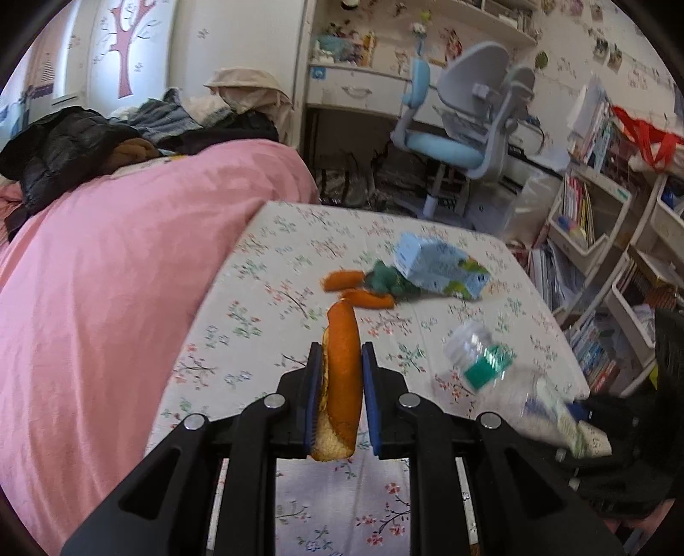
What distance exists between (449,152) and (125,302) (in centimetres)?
89.0

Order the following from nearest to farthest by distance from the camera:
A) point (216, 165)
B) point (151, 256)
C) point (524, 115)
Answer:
point (151, 256) < point (216, 165) < point (524, 115)

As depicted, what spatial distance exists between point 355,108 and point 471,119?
0.498 meters

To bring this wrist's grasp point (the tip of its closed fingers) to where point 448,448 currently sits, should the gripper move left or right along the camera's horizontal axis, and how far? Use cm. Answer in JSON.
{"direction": "right", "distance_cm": 2.8}

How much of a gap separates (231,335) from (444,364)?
21.5 centimetres

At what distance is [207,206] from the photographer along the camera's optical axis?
347 mm

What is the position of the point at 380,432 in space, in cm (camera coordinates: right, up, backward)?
(1.1, -4.2, -6.7)

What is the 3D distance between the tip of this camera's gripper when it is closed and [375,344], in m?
0.133

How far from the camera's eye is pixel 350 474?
0.515ft

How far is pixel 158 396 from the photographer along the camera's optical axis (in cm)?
17.2

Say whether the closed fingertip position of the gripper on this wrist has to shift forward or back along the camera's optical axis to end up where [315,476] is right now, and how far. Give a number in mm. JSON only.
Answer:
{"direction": "forward", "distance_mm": 22}

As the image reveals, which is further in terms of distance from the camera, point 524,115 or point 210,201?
point 524,115

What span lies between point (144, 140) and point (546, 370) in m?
1.064

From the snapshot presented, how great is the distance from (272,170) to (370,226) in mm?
284

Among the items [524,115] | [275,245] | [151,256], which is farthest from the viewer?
[524,115]

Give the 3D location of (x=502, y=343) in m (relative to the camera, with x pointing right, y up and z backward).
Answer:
(0.198, -0.070, -0.274)

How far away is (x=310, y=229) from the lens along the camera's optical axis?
15.81 inches

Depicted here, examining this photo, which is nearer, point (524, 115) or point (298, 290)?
point (298, 290)

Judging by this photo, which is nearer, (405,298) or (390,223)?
(405,298)

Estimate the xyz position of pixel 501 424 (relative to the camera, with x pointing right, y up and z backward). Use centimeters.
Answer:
(4.9, -4.2, -6.1)

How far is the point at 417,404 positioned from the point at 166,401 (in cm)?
20.4

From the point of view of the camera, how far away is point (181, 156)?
0.591 metres

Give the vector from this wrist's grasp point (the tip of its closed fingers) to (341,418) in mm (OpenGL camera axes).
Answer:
(0, -19, 33)

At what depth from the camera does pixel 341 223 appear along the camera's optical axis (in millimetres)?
427

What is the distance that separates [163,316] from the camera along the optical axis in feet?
0.715

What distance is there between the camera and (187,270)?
0.268 metres

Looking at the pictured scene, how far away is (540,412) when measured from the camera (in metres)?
0.115
